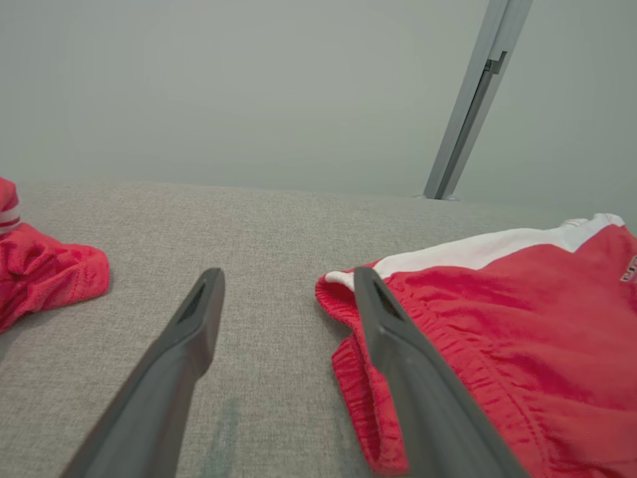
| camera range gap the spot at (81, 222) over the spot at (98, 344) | 9.2 centimeters |
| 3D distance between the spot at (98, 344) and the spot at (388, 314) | 15.3 centimeters |
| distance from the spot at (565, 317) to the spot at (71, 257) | 29.0 centimeters |
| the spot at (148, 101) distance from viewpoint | 54.1 centimeters |
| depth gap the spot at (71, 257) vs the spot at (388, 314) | 9.8 centimeters |
